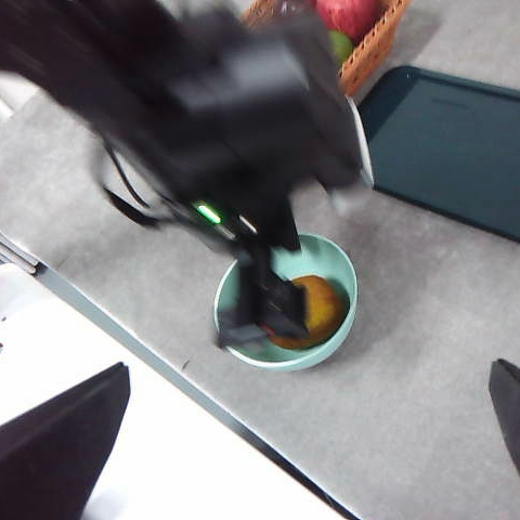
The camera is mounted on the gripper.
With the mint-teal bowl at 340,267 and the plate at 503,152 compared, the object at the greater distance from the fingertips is the plate.
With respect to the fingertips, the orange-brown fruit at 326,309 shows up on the right side of the frame.
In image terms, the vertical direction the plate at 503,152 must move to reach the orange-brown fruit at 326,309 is down.
